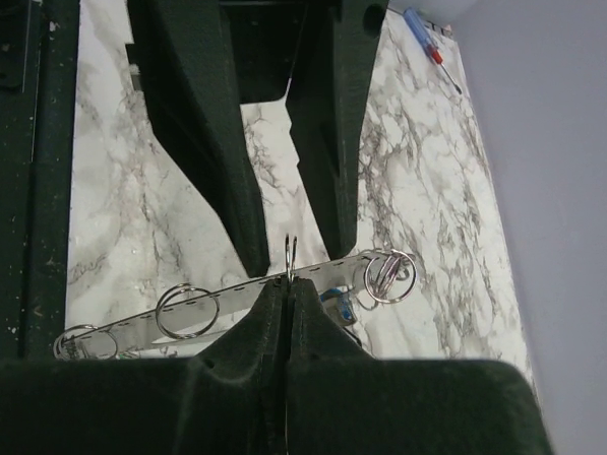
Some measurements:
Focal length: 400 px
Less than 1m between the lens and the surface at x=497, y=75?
Yep
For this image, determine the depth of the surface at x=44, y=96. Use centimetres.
I'd say 40cm.
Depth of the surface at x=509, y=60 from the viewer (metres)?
0.77m, roughly.
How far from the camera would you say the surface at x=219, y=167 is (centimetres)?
It's about 12cm away.
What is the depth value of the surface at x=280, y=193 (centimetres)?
Somewhere near 51cm.
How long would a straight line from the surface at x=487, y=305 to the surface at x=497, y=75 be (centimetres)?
It comes to 46cm.
